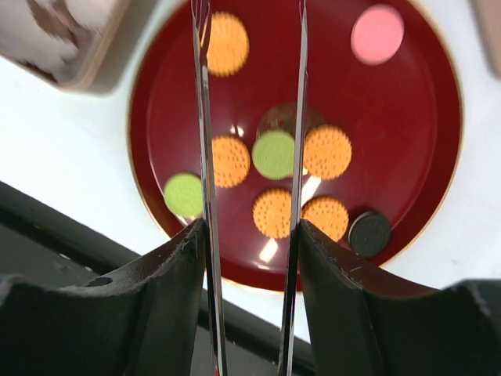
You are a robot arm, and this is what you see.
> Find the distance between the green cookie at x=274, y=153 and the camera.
0.290 m
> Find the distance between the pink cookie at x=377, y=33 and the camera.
0.270 m
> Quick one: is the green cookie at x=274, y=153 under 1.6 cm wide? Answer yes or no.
no
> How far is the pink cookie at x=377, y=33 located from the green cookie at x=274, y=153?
0.141 m
